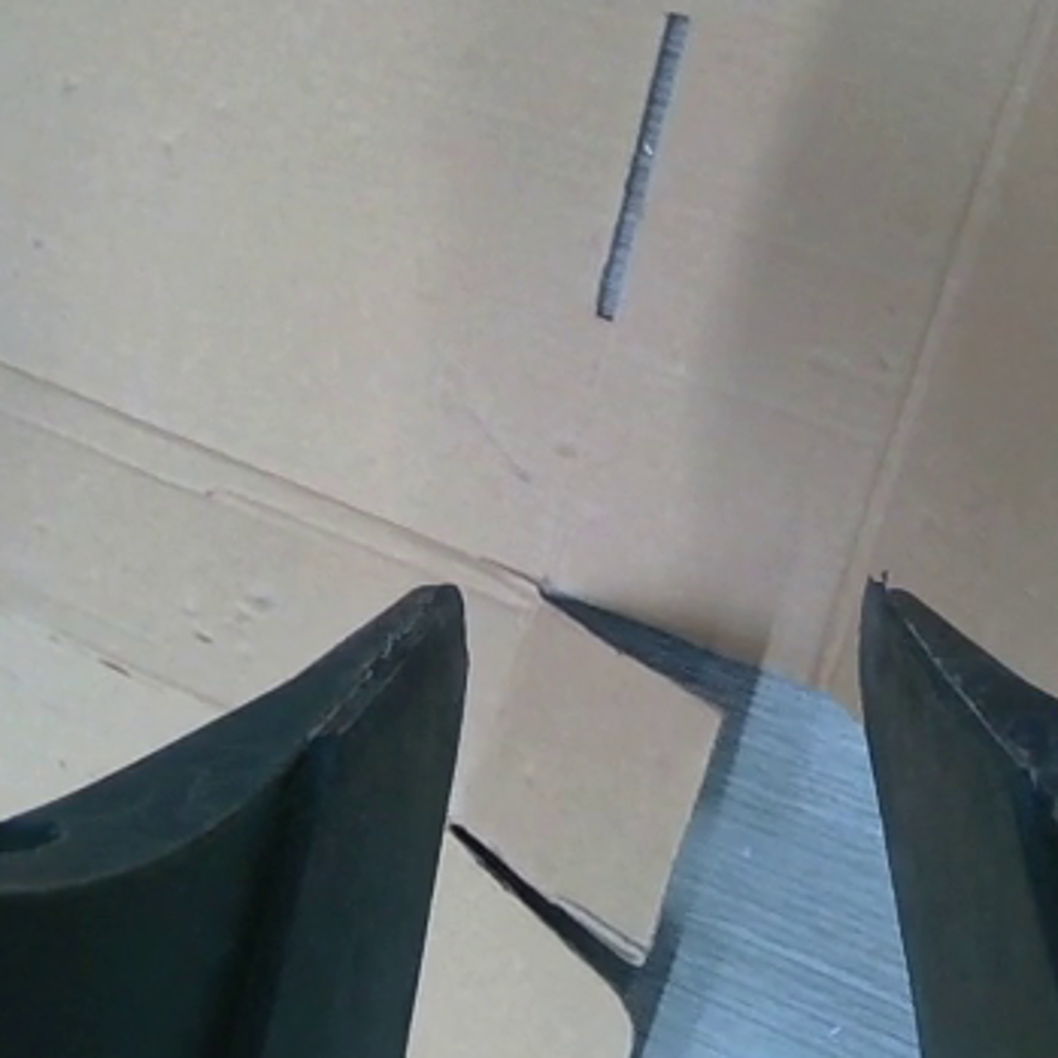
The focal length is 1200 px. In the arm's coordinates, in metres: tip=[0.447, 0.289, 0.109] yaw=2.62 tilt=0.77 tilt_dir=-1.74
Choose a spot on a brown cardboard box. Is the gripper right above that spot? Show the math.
Brown cardboard box: pixel (183, 83)
Where the gripper would land: (803, 481)
Error right in the picture ≈ -0.140 m
Error up in the picture ≈ 0.082 m
Picture right, in the arm's axes = (cos(yaw), sin(yaw)) = (cos(2.62), sin(2.62)) = (-0.867, 0.498)
Picture up, in the arm's axes = (-sin(yaw), cos(yaw)) = (-0.498, -0.867)
Move = error right × picture right + error up × picture up = -0.140 × (-0.867, 0.498) + 0.082 × (-0.498, -0.867) = (0.081, -0.141) m
Goal = tip + move = (0.447, 0.289) + (0.081, -0.141) = (0.528, 0.148) m
Length of the move = √(0.081² + (-0.141)²) = 0.163 m
Lined up (within 0.02 m)? 0.163 ≥ 0.02, so no
